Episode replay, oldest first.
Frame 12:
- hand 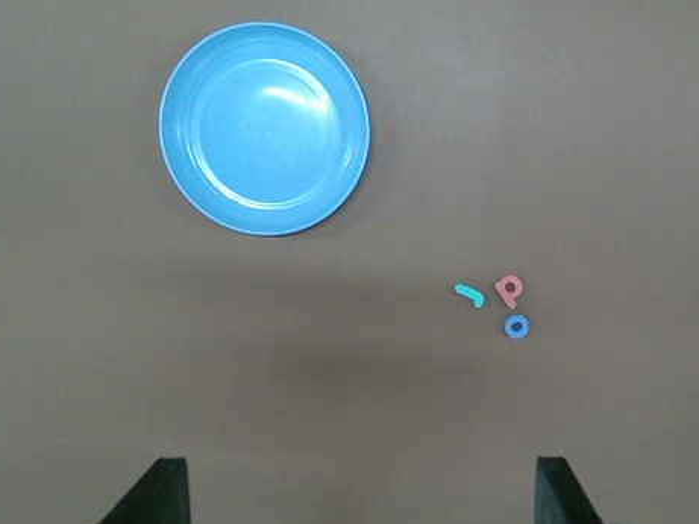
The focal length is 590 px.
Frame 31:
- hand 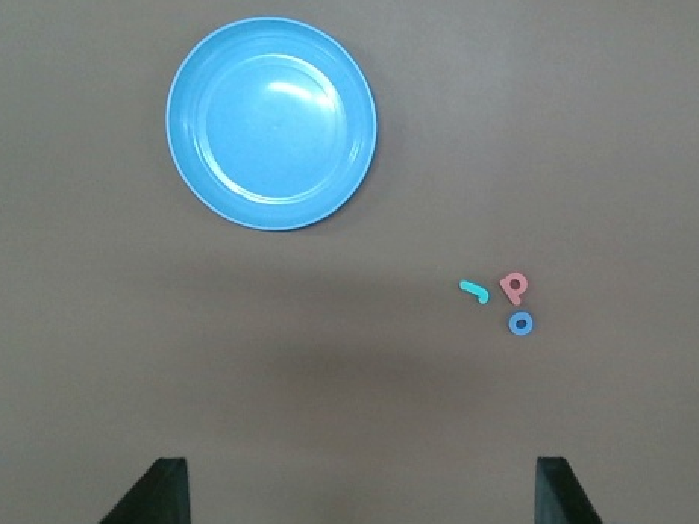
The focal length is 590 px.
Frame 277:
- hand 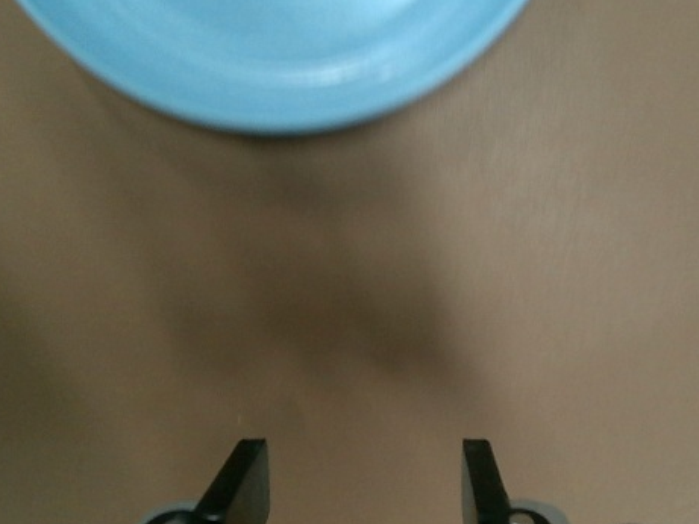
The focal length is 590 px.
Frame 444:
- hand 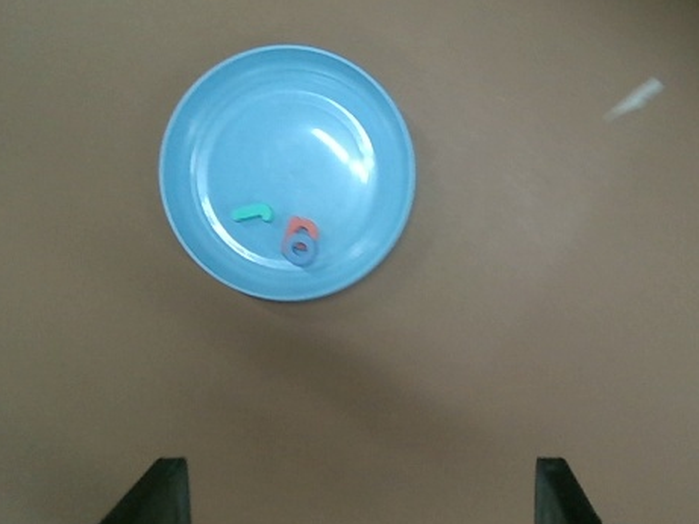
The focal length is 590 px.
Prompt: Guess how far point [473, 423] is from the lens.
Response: roughly 0.484 meters

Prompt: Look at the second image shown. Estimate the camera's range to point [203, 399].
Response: roughly 0.645 meters

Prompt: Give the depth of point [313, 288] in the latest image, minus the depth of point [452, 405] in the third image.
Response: 0.234 meters

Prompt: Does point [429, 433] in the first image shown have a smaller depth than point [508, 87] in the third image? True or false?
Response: false

